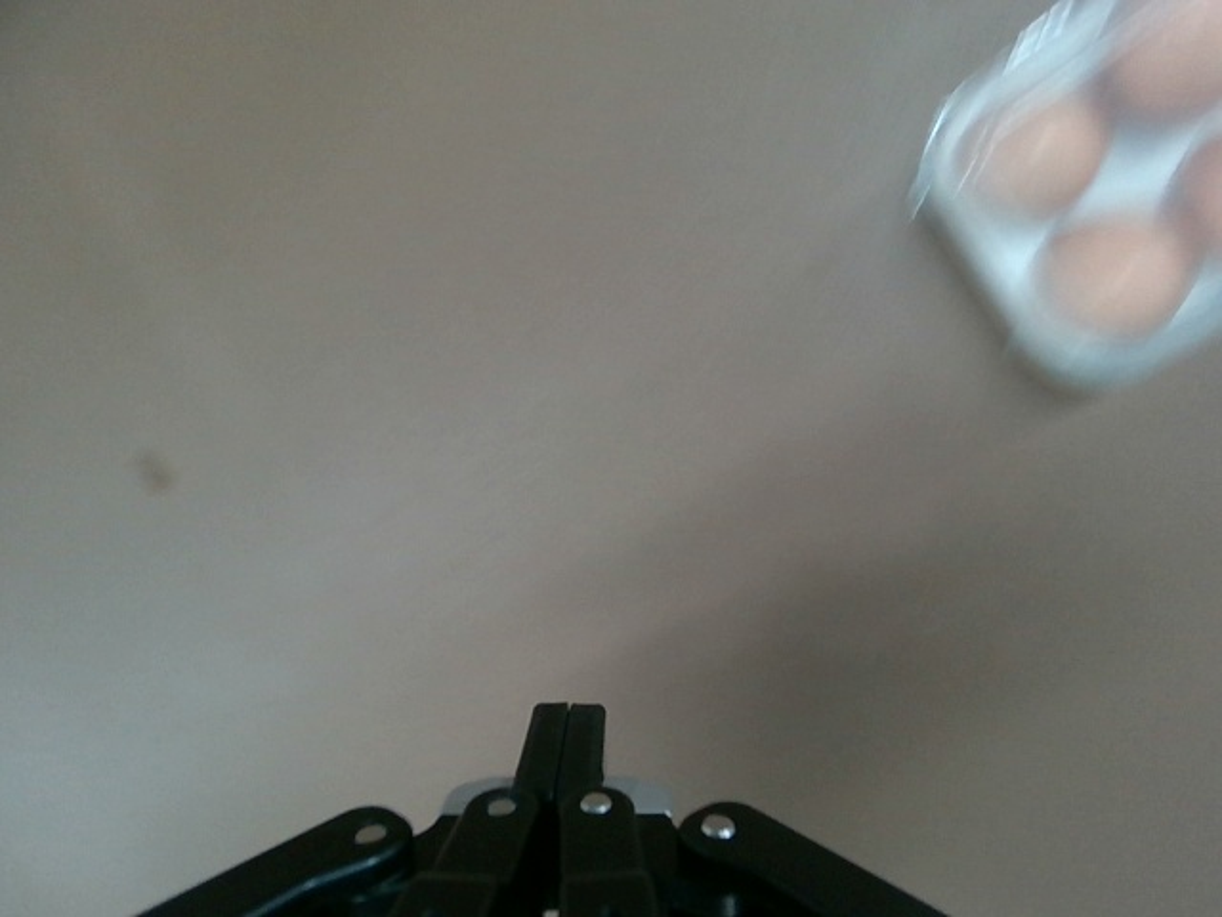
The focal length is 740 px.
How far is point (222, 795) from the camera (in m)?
0.552
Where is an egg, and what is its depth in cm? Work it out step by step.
Position in the image: (1117, 272)
Edge pixels: (1119, 214), (1119, 337)
Size in pixels = 337 - 214 = 123 px
Physical size ~ 3.7 cm
Distance = focal length * physical size / size in pixels = 740 * 3.7 / 123 = 22.3 cm
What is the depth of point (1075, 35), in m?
0.235
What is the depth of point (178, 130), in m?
0.404
